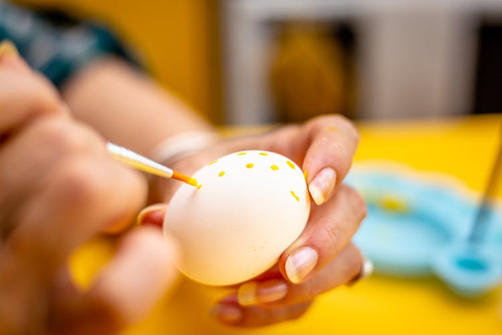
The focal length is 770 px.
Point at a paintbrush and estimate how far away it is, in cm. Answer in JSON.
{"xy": [146, 164], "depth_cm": 25.1}
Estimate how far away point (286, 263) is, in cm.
26.1
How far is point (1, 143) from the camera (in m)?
0.227
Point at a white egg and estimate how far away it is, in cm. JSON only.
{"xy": [237, 216], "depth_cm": 25.8}
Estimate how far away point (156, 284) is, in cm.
20.3
